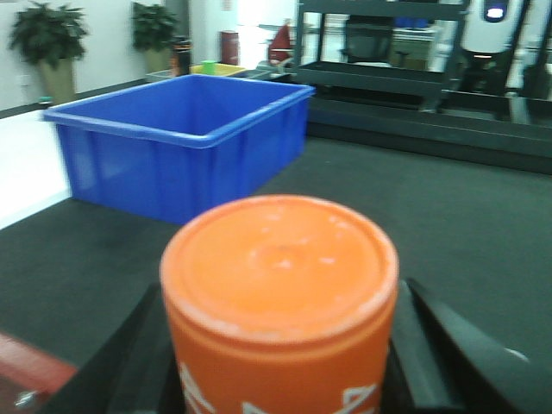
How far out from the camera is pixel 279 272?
8.2 centimetres

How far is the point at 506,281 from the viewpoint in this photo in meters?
0.63

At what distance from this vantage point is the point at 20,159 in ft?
3.42

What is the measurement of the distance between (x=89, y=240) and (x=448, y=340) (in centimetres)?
72.0

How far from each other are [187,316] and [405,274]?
2.009 feet

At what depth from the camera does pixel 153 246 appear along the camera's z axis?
27.94 inches

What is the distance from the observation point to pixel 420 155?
109.4 centimetres

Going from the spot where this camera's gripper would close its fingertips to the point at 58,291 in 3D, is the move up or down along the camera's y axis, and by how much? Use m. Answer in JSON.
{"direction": "down", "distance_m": 0.104}

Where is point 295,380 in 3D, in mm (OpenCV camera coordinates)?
(3, 32, 72)

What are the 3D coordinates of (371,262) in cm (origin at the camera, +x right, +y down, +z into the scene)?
(1.9, 1.4, 8.3)

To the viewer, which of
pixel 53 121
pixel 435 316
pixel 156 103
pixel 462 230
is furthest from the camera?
pixel 156 103

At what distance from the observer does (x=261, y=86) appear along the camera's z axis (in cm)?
101.4

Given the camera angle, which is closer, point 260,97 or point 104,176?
point 104,176

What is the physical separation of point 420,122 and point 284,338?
3.593 feet

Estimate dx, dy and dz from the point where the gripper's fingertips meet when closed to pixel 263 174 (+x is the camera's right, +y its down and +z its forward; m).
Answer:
(-0.027, -0.069, 0.803)

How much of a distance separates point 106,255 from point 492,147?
2.882ft

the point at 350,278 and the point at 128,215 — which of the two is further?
the point at 128,215

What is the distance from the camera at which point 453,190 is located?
0.91 metres

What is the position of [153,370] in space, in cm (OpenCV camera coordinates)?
(-2.9, 4.2, 10.1)

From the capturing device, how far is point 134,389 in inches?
3.51

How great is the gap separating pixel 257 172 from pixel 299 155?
235 mm

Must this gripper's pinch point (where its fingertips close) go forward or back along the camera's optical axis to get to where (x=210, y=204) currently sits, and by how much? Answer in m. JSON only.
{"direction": "forward", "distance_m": 0.565}

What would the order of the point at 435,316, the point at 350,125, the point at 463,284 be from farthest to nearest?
1. the point at 350,125
2. the point at 463,284
3. the point at 435,316

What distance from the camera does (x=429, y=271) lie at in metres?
0.65

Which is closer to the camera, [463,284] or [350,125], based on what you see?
[463,284]

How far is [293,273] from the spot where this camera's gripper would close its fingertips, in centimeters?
4.2

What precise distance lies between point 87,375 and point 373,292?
0.06m
